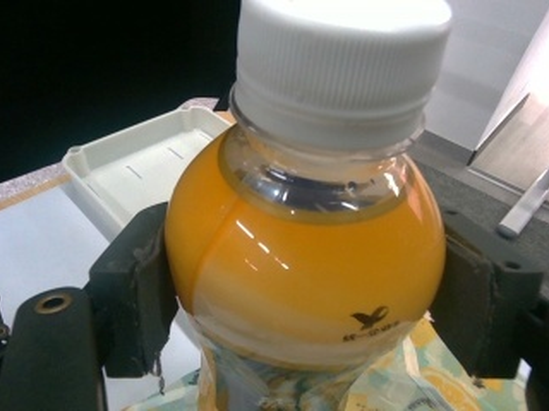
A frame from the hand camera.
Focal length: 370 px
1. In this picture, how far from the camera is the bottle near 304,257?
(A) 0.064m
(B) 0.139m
(A) 0.064m
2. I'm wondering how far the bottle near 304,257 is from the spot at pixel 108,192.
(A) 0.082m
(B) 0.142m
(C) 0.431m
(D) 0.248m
(C) 0.431m
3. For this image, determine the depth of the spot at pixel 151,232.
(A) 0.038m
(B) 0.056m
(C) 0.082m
(C) 0.082m
